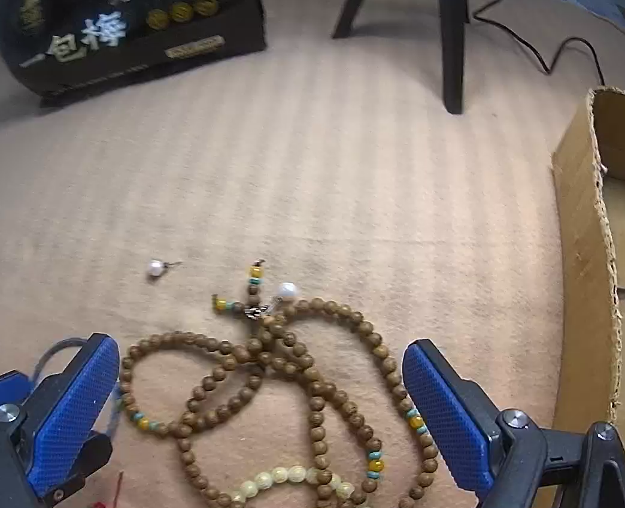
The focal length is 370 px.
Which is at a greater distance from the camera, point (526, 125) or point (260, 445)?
point (526, 125)
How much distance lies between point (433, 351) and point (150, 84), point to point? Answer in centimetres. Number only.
29.0
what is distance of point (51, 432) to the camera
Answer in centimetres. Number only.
5.9
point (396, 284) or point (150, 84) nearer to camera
point (396, 284)
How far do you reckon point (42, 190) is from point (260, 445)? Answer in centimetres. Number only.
24.4
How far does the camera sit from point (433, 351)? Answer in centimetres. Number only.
10.5
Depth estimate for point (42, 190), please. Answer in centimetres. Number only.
22.6
